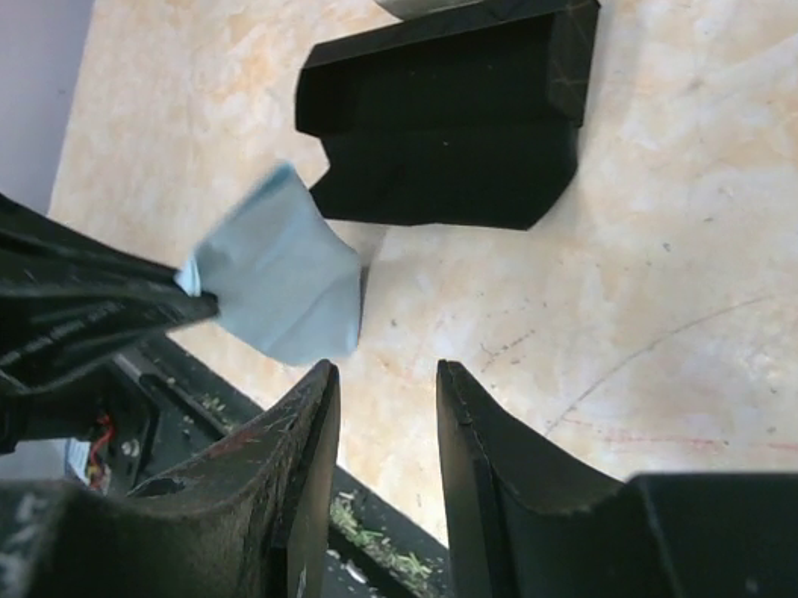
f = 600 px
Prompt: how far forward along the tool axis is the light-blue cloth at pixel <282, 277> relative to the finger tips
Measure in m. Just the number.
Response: 0.085

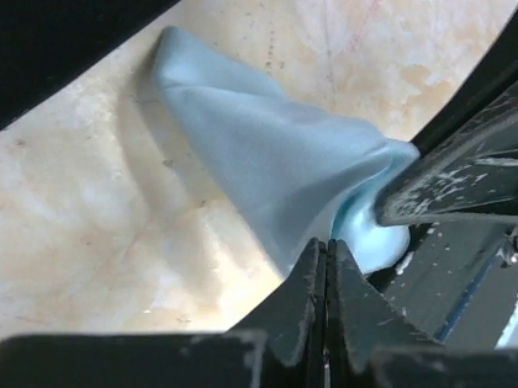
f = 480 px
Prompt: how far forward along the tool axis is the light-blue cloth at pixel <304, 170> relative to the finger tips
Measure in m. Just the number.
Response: 0.022

